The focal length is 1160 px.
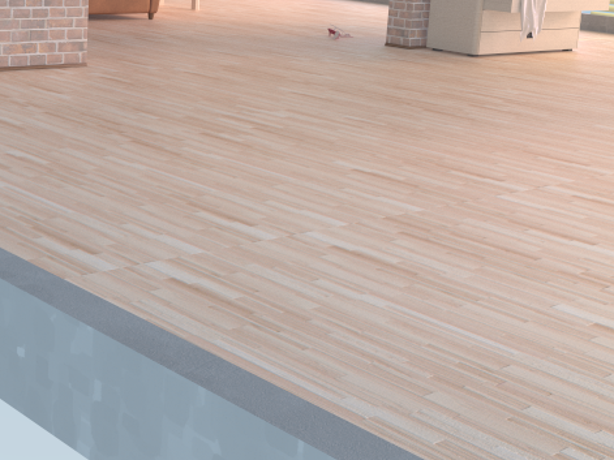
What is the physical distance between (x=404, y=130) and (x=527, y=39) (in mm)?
3353

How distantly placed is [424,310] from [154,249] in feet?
2.30

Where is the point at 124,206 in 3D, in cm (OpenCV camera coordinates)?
(-51, -7, 324)

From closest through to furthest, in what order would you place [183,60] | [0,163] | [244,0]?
[0,163], [183,60], [244,0]

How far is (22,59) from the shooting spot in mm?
5585

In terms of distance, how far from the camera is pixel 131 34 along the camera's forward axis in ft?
24.4

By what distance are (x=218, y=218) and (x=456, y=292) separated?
2.52 ft

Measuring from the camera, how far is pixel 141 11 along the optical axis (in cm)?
837

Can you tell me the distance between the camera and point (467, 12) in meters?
7.40

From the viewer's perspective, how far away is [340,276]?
278 centimetres

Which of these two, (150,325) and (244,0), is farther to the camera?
(244,0)

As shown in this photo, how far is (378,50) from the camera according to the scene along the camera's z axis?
749 centimetres

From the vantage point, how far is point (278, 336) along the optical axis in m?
2.36

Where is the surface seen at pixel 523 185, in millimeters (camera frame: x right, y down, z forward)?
(709, -150, 3890)

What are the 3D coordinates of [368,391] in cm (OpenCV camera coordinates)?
(11, 29, 214)

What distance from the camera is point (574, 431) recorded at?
205cm

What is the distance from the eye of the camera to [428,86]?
6.00 metres

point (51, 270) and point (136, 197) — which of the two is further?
point (136, 197)

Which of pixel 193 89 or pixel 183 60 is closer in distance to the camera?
pixel 193 89

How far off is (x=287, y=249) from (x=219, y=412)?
49.6 inches

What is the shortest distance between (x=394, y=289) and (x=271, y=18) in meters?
6.71

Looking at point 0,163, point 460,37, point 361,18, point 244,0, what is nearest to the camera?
point 0,163

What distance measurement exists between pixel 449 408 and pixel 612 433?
272 millimetres
